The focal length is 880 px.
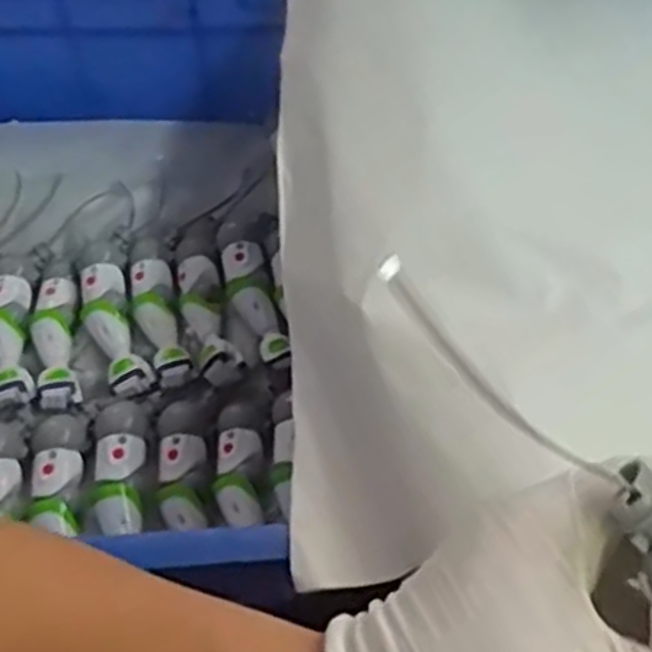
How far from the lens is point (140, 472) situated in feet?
2.06

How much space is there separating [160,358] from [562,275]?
322mm

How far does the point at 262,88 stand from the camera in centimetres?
77.8

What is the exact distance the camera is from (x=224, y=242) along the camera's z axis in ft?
2.29

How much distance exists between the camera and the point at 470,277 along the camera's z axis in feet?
1.51

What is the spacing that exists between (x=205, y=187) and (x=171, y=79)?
0.337 ft

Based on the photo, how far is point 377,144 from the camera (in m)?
0.52

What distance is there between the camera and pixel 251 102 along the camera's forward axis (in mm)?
789

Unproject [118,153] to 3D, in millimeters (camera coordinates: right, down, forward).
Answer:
(-183, -157, 784)

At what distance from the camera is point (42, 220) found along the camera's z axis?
0.76m

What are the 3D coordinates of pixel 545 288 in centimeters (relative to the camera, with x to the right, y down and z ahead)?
(11.6, -2.1, 45.3)

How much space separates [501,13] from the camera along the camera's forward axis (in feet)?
1.80

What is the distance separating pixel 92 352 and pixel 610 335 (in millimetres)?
400

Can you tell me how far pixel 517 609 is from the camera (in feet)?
0.82

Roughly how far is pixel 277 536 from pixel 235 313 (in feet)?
0.86

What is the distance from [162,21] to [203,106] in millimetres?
93

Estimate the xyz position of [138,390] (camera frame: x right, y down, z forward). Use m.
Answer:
(-0.132, 0.042, 0.656)

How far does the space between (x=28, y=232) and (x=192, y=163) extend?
148 millimetres
